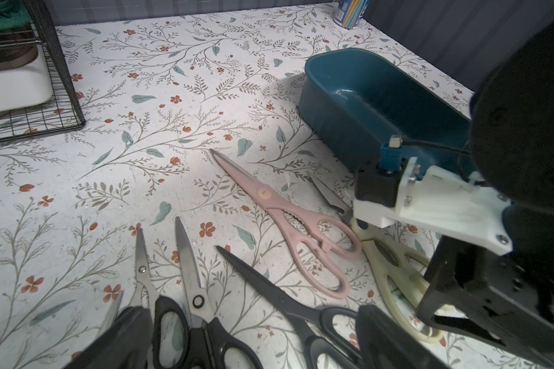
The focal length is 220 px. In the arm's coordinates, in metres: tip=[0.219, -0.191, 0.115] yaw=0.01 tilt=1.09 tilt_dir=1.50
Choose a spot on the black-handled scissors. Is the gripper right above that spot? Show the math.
Black-handled scissors: pixel (300, 315)
Where the gripper would land: (235, 334)
Gap right in the picture ≈ 0.057 m
Gap up in the picture ≈ 0.013 m
Picture right, in the arm's axes = (cos(yaw), sin(yaw)) = (cos(0.01), sin(0.01)) = (1.000, 0.010)
Picture up, in the arm's axes = (-sin(yaw), cos(yaw)) = (-0.010, 1.000)
Move = gap right · picture right + gap up · picture up = 0.057 · (1.000, 0.010) + 0.013 · (-0.010, 1.000) = (0.057, 0.014) m
Target = tip + move = (0.219, -0.191) + (0.057, 0.014) = (0.276, -0.177) m
Distance to move = √(0.057² + 0.014²) = 0.059 m
Lined up (within 0.02 m)? 0.059 ≥ 0.02, so no
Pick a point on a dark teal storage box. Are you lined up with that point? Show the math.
Dark teal storage box: pixel (362, 102)
Where the gripper would land: (235, 334)
Gap right in the picture ≈ 0.211 m
Gap up in the picture ≈ 0.325 m
Picture right, in the arm's axes = (cos(yaw), sin(yaw)) = (cos(0.01), sin(0.01)) = (1.000, 0.010)
Picture up, in the arm's axes = (-sin(yaw), cos(yaw)) = (-0.010, 1.000)
Move = gap right · picture right + gap up · picture up = 0.211 · (1.000, 0.010) + 0.325 · (-0.010, 1.000) = (0.208, 0.327) m
Target = tip + move = (0.219, -0.191) + (0.208, 0.327) = (0.427, 0.136) m
Distance to move = √(0.208² + 0.327²) = 0.388 m
Lined up (within 0.02 m)? 0.388 ≥ 0.02, so no
